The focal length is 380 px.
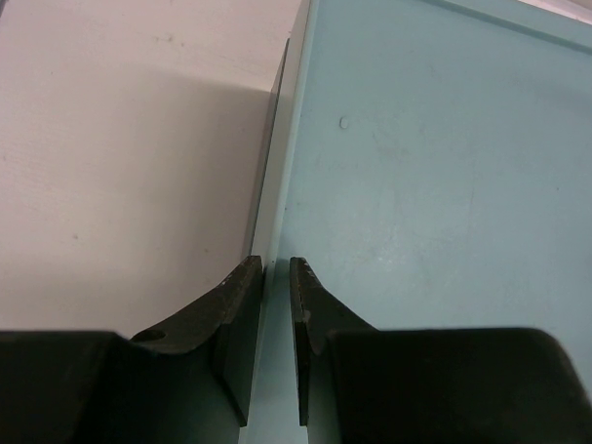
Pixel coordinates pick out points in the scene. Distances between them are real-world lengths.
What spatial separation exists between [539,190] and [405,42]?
3.73 inches

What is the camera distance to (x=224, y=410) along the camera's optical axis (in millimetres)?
75

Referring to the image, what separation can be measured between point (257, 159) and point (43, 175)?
0.540 feet

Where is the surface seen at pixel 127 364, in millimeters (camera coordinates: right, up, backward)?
(-17, -14, -38)

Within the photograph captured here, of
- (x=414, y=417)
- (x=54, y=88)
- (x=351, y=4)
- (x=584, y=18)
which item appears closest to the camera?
(x=414, y=417)

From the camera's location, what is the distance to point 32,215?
0.931 feet

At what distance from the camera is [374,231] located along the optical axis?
0.162 m

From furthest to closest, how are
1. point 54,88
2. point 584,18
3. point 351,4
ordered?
point 584,18, point 54,88, point 351,4

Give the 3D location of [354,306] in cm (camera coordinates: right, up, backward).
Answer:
(2.4, -3.5, -15.8)

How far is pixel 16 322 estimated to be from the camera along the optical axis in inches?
10.77

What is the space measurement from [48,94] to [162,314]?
194mm

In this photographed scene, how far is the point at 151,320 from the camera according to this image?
0.956 feet

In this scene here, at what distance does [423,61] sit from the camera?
0.174 metres

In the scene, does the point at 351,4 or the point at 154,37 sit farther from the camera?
the point at 154,37

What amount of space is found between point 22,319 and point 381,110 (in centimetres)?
28.6

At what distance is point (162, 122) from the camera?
0.310 metres

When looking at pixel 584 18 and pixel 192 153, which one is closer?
pixel 192 153

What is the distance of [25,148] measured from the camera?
288mm

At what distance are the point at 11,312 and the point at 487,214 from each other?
31.8 cm

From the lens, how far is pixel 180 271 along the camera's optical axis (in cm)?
29.9

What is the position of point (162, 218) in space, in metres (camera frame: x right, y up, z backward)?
(-0.106, 0.003, -0.301)

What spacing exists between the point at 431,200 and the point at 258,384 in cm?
10.6

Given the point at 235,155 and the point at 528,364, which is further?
the point at 235,155
